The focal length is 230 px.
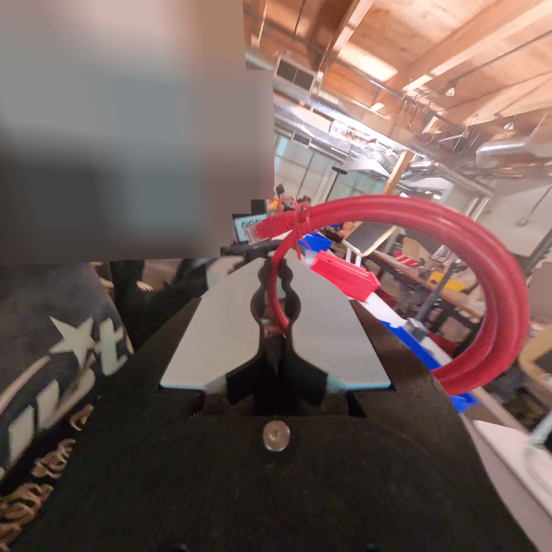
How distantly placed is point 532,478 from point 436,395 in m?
0.64

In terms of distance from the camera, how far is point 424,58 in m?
3.27

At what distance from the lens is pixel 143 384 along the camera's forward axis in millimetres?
63

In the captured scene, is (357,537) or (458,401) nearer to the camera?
(357,537)

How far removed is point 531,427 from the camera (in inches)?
67.51

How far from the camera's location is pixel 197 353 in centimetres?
7.2

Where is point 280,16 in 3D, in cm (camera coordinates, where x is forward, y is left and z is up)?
(365.5, -7.5, 409.5)

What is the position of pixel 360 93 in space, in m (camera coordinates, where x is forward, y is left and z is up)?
(4.362, -1.584, 3.441)

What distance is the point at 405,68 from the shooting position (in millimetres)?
3701

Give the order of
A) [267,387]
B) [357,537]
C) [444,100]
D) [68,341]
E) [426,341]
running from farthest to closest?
[444,100], [426,341], [267,387], [68,341], [357,537]

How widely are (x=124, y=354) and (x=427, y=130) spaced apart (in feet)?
20.18

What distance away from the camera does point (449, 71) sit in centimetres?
343.0

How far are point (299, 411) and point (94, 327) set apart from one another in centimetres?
29.3

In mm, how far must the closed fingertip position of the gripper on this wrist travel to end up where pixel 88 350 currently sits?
242

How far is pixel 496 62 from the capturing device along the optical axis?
300.0 cm

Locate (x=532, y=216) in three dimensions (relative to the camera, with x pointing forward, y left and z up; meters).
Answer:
(4.198, -4.651, 1.081)

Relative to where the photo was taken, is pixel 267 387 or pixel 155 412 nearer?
pixel 155 412

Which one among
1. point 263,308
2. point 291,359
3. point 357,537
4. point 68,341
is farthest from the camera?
point 68,341

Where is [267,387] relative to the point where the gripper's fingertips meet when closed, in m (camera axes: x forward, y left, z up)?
(0.223, 0.013, -0.185)

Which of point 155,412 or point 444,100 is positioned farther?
point 444,100

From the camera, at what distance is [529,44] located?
2623 mm

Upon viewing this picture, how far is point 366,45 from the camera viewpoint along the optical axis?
11.764 ft

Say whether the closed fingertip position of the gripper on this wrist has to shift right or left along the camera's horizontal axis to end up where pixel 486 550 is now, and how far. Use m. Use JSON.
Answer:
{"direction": "right", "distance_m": 0.033}

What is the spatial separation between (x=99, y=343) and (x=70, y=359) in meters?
0.04

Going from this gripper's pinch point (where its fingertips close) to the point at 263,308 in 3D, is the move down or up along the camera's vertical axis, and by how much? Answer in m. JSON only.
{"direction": "down", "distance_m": 0.023}

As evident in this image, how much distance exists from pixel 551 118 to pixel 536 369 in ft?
14.86

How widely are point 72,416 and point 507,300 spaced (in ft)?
1.18
